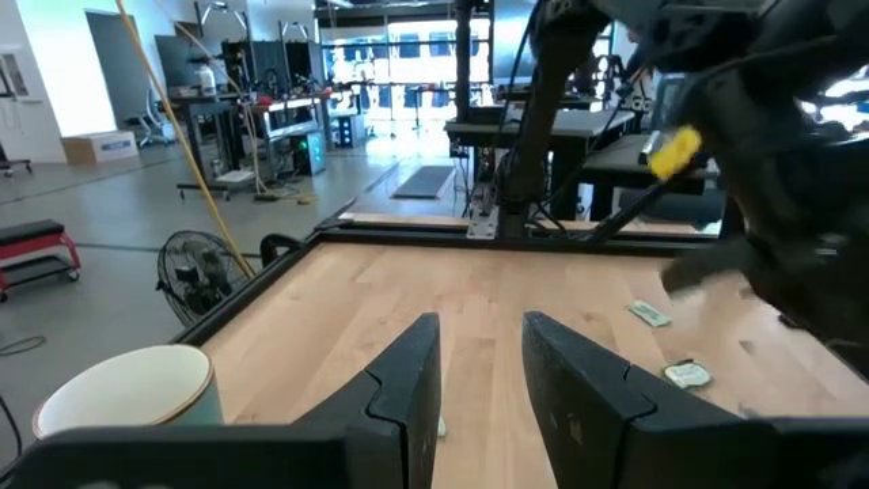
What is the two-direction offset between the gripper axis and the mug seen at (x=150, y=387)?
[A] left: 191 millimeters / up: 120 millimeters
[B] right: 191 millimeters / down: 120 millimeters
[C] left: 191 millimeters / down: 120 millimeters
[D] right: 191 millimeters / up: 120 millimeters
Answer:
C
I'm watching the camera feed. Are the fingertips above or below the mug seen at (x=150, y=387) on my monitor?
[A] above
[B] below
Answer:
A
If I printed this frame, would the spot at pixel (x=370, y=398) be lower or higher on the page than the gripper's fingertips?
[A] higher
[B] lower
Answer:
B
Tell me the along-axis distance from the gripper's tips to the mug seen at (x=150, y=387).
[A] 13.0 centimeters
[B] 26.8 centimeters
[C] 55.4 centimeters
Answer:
A
